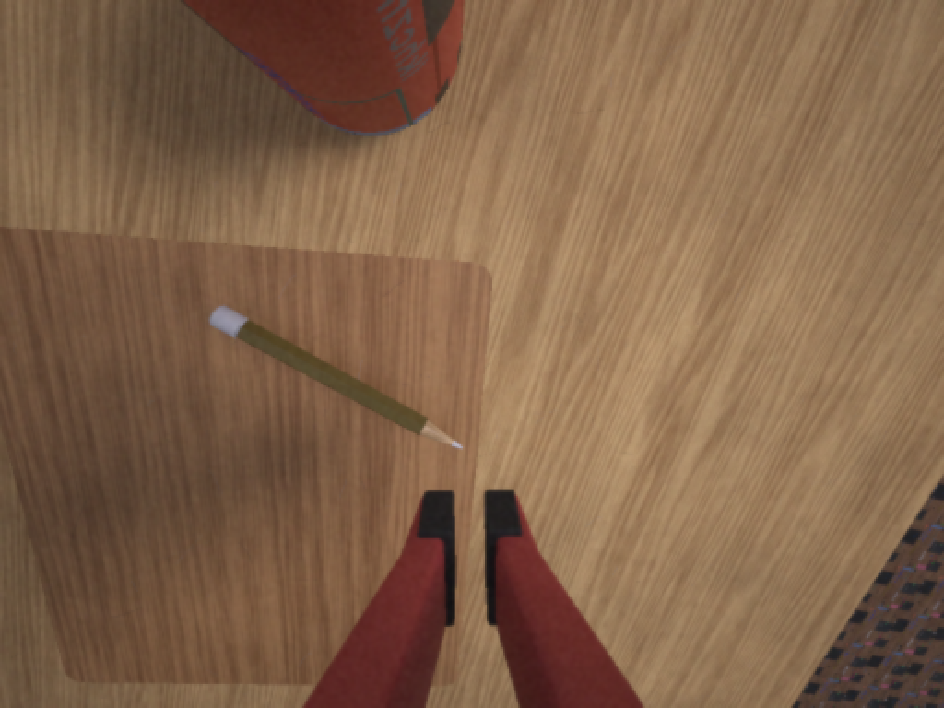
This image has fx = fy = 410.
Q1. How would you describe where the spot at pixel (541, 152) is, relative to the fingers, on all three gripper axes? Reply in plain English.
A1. Travel 3.1 cm to the right, 10.3 cm up and 10.7 cm forward.

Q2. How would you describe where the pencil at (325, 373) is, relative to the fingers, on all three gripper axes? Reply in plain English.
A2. Travel 6.4 cm to the left, 1.0 cm up and 9.5 cm forward.

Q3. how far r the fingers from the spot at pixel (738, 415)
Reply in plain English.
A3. About 17.9 cm.

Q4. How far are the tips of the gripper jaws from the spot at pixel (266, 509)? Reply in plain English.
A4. Distance is 16.3 cm.

